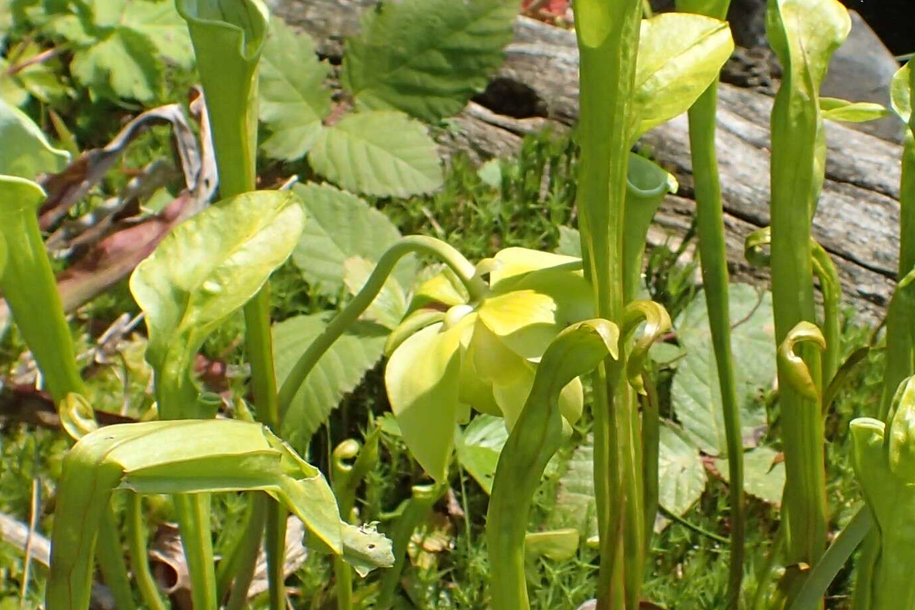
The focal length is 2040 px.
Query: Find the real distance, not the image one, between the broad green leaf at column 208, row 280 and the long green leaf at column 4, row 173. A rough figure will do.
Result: roughly 57 millimeters
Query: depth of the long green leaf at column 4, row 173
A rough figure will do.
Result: roughly 473 millimeters
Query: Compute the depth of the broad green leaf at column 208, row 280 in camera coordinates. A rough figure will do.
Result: roughly 460 millimeters
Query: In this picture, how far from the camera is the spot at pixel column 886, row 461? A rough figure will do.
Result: roughly 411 millimeters
